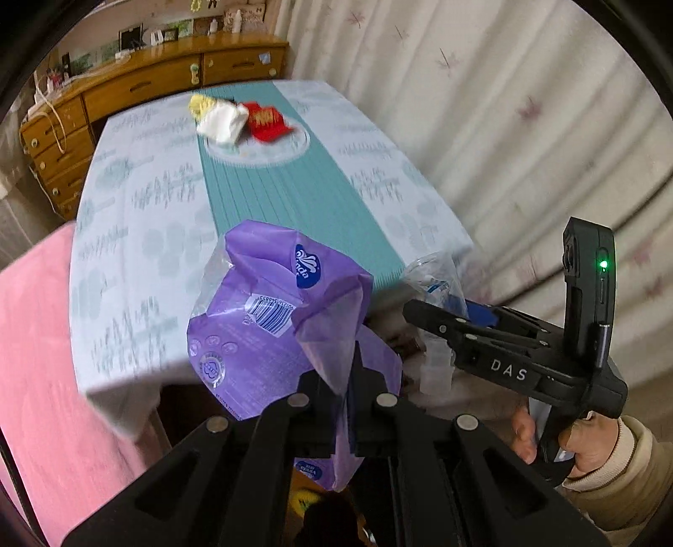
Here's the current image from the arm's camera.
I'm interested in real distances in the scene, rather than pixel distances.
Can you measure the point at <427, 250> to the point at <247, 170>?
31.4 cm
How far is the point at <225, 391> from me, looking through this camera?
12.4 cm
In this picture, how far from the camera is the point at <276, 440>?
6.0 cm
